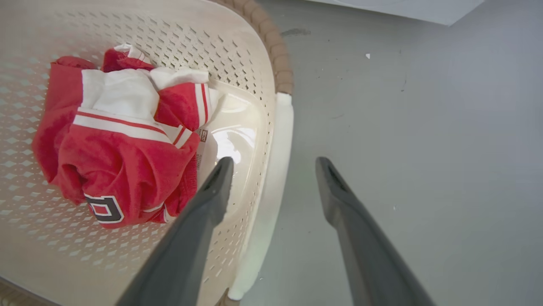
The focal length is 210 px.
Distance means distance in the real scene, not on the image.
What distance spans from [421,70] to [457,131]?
8.4 cm

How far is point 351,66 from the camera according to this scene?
0.812 ft

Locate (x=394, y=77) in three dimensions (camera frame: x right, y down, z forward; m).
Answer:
(0.148, -0.087, 0.244)

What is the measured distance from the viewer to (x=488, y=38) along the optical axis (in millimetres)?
236

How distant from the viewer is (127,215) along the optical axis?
205 mm

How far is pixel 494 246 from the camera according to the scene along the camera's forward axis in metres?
0.222

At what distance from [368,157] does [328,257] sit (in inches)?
4.96

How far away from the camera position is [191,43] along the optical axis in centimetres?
20.4

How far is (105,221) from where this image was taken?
200 mm

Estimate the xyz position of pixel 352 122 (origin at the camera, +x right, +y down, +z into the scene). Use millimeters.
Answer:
(98, -34, 247)

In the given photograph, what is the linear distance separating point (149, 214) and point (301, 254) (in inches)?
7.06

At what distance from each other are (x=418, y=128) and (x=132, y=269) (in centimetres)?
33.4

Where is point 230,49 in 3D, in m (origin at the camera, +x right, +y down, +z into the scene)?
(-0.036, -0.093, 0.189)

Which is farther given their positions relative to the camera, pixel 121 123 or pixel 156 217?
pixel 156 217

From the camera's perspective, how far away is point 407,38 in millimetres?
241

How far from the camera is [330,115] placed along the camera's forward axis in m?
0.250

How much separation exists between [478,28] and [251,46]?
0.937 ft

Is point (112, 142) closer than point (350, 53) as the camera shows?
Yes

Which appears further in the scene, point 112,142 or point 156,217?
point 156,217

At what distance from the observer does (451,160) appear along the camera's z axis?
0.775ft

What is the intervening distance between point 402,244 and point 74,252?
0.336 meters
